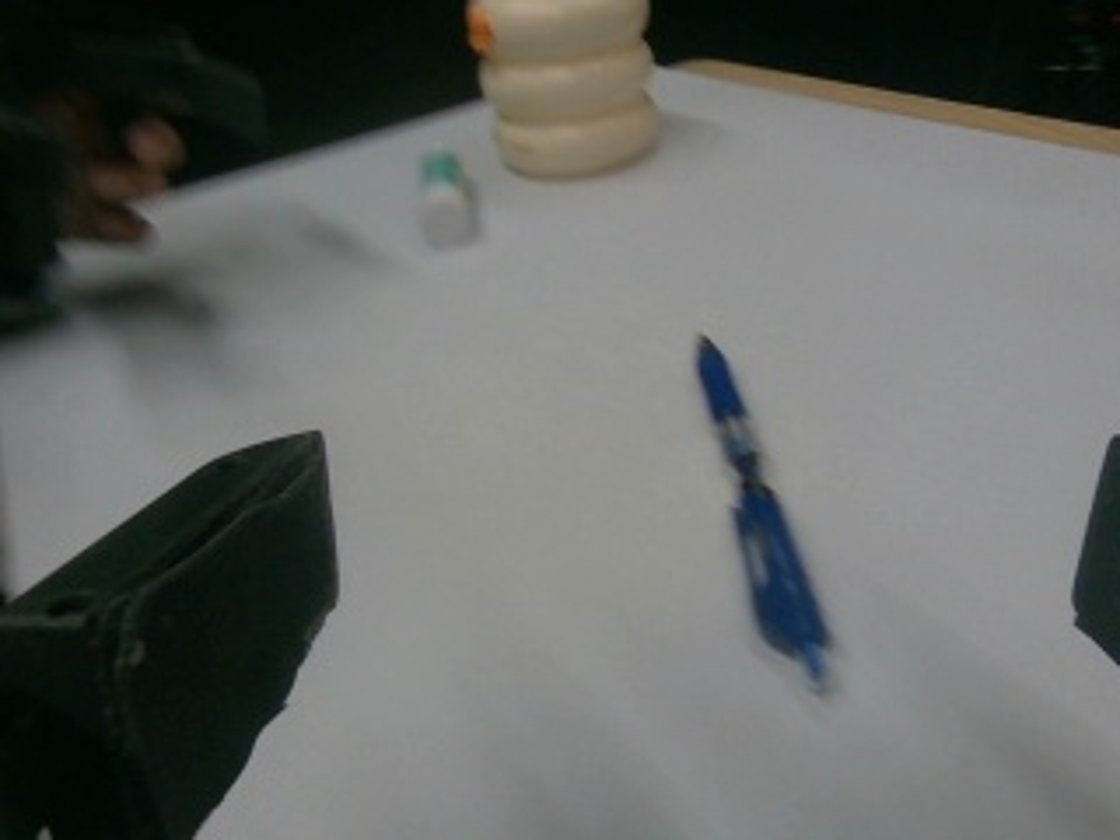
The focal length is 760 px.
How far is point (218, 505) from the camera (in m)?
0.068
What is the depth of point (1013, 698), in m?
0.166
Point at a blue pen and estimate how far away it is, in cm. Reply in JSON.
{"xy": [789, 617], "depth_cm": 18.1}
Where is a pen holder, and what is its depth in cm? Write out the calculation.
Location: (561, 47)
Edges: (484, 89), (642, 89)
Size in the image = 642 - 484 = 158 px
True size ~ 9.1 cm
Depth = focal length * true size / size in the image = 760 * 9.1 / 158 = 43.8 cm
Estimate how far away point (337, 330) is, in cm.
34.0
